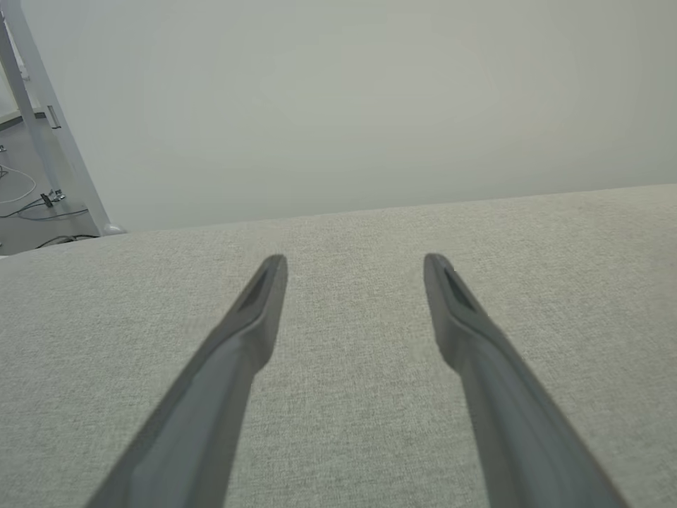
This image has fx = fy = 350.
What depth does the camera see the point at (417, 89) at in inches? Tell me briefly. Roughly 20.8 inches from the viewpoint.
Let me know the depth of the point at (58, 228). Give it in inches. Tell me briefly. 46.7 inches or so.
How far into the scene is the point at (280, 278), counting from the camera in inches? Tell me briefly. I'd estimate 3.8 inches.
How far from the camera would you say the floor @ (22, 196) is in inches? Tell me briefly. 54.3 inches from the camera.
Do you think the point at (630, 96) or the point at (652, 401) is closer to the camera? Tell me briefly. Pretty sure it's the point at (652, 401).
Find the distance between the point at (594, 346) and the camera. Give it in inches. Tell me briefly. Somewhere near 8.5 inches.
